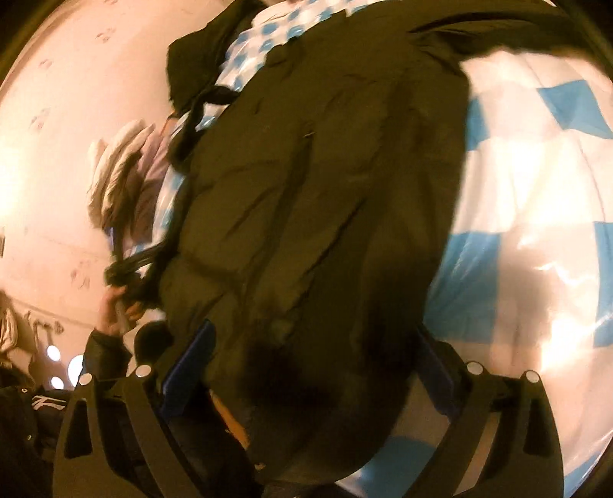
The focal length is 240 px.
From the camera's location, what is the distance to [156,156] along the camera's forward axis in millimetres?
536

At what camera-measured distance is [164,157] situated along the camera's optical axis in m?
0.552

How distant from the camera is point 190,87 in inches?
26.33

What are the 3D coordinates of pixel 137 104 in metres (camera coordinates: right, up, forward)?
(-0.754, 0.667, 0.660)

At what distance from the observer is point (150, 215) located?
1.836ft

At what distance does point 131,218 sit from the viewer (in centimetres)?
53.3

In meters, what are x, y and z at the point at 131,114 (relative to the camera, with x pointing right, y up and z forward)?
(-0.771, 0.614, 0.655)

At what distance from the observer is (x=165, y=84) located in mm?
711

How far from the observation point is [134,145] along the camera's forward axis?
1.637 feet

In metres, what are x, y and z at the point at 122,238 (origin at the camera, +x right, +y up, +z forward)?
(-0.557, 0.053, 0.537)

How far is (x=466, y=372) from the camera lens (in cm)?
6.4

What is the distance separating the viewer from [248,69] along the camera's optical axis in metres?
0.532
